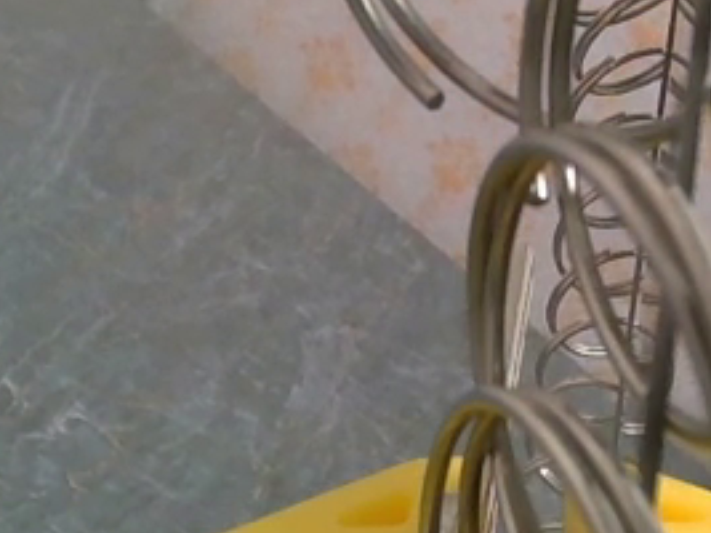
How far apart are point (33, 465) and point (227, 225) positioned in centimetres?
24.1

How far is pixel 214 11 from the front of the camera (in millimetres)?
919

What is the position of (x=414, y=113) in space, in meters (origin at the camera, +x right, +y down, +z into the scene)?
(0.047, -0.123, 0.840)

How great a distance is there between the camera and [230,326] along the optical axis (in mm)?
600

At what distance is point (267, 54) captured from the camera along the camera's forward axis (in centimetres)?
90.0

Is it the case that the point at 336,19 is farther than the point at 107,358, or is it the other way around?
the point at 336,19

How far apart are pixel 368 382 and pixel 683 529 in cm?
54.1

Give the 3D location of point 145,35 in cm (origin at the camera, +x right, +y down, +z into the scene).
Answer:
(-16.3, -18.0, 82.7)

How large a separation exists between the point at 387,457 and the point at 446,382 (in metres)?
0.09

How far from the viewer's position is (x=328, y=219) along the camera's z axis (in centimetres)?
73.9

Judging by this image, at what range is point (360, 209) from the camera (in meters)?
0.78

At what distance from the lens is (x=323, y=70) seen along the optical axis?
0.88 meters

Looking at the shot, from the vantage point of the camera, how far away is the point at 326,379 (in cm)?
60.2

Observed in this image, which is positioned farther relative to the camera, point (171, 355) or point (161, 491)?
point (171, 355)

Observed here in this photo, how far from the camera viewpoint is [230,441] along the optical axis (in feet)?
1.74

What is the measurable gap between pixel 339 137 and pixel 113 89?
208 mm
